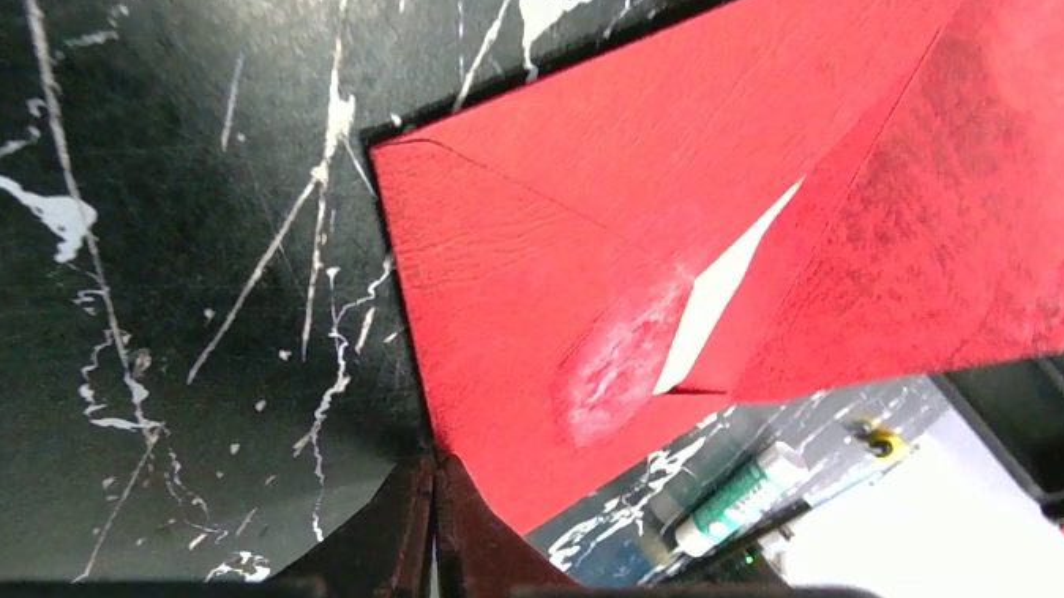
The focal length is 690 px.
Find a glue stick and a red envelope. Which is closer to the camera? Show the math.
Glue stick: at (749, 494), depth ~ 33.4 cm
Red envelope: at (726, 221), depth ~ 13.1 cm
Depths: 13.1 < 33.4
Answer: red envelope
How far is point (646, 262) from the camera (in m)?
0.127
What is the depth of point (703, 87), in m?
0.099
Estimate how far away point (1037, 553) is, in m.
0.642
